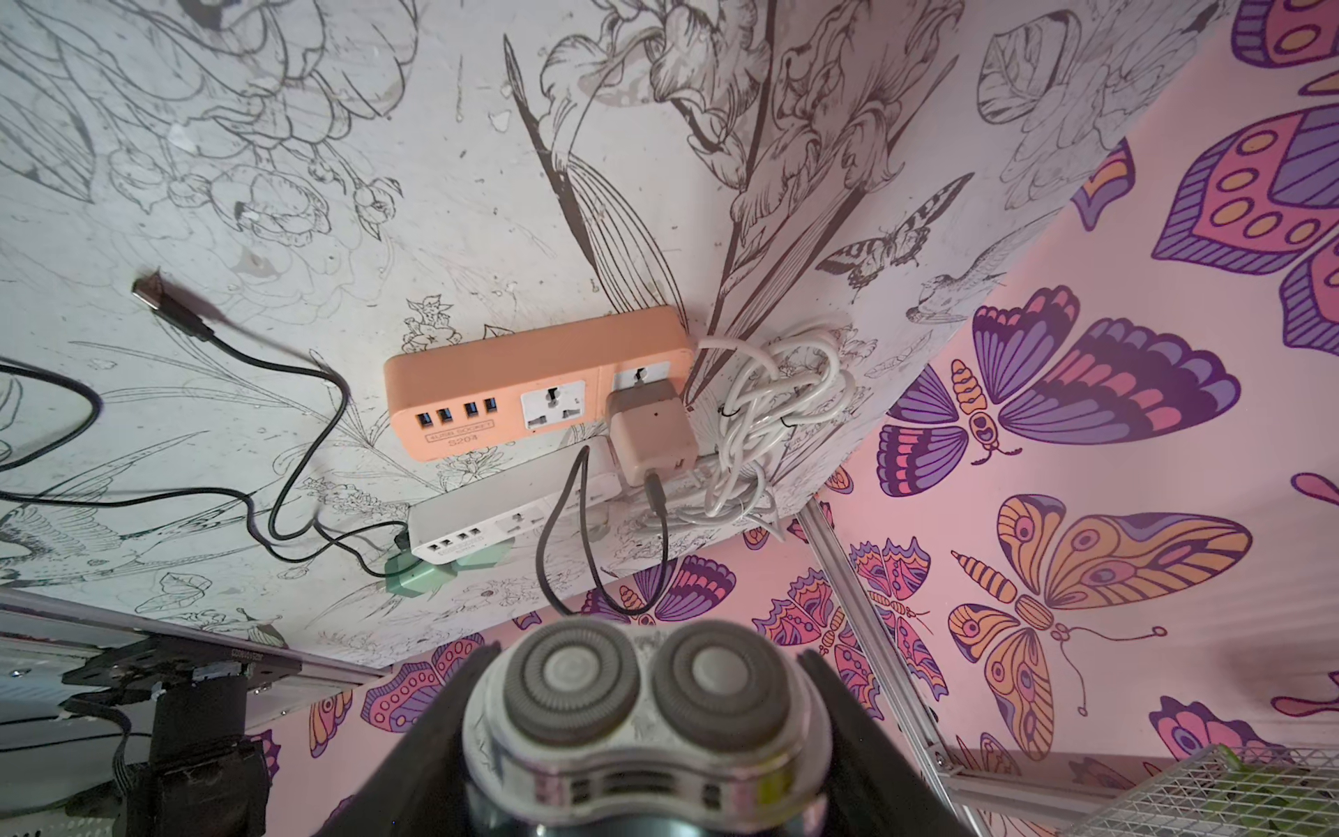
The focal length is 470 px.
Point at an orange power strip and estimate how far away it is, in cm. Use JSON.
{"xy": [536, 384], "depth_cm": 23.7}
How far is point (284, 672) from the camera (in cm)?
50.4
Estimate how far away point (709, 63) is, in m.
0.175
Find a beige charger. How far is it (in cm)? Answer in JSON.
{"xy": [651, 434], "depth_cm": 25.5}
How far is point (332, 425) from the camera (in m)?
0.250
